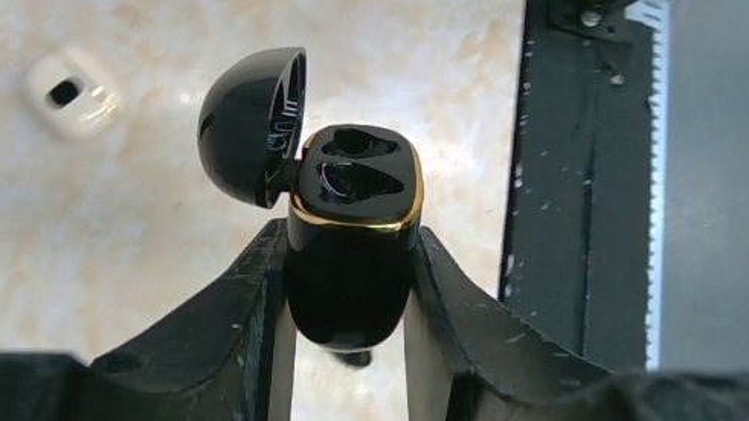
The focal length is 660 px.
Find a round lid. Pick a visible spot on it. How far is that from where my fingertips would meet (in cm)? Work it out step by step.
Where the fingertips would meet: pixel (347, 243), depth ≈ 14.9 cm
Round lid: pixel (253, 104), depth ≈ 11.8 cm
Ahead = object depth - fingertip depth = 11.8 - 14.9 = -3.1 cm
Right of the fingertips ≈ -1.7 cm
Down from the fingertips ≈ -2.9 cm
Straight-line distance = √(ahead² + right² + down²) = √((-3.1)² + (-1.7)² + (-2.9)²) = 4.6 cm
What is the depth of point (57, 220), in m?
0.378
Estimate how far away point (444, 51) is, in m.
0.481
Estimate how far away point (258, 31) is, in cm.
43.9
